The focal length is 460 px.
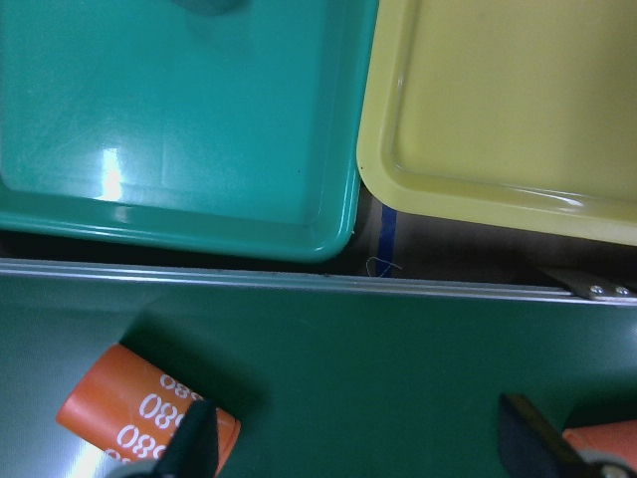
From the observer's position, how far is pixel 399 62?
266 millimetres

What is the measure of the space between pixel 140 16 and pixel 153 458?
0.250 meters

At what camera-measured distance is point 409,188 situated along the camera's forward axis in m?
0.276

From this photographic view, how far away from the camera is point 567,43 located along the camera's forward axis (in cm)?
28.6

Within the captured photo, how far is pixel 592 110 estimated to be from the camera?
295mm

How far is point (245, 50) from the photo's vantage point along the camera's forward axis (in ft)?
0.933

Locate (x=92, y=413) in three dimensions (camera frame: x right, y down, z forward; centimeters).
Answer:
(-11.0, 8.4, 22.3)

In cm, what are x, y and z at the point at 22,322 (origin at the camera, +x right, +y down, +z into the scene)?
(-15.7, 4.3, 24.3)

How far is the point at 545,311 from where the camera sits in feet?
0.814

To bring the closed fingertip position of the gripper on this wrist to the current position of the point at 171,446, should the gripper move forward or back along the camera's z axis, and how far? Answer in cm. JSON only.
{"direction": "back", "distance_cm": 4.5}

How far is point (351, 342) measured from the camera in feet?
0.818

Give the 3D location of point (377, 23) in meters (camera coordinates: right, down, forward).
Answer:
(0.032, -0.121, 0.258)

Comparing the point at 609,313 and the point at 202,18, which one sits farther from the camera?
the point at 202,18

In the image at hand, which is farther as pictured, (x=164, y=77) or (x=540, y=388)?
(x=164, y=77)

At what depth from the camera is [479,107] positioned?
293 mm

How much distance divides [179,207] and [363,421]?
175mm

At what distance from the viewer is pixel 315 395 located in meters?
0.255

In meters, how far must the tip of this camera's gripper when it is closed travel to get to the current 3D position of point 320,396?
0.100

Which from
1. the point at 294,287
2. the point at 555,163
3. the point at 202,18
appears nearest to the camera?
the point at 294,287

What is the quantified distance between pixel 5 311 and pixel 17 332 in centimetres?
1.3

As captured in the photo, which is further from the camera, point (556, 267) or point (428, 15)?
point (556, 267)

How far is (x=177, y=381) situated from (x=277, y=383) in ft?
0.175

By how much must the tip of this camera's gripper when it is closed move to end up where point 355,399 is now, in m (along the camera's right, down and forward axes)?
(0.008, 0.030, 0.095)

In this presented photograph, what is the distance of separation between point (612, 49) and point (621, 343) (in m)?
0.180

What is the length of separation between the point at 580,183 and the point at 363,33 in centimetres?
17.3

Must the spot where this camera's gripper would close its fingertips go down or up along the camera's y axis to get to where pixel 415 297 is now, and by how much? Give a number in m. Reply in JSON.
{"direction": "up", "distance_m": 0.028}

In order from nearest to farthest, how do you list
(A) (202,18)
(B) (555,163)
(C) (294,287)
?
(C) (294,287), (A) (202,18), (B) (555,163)
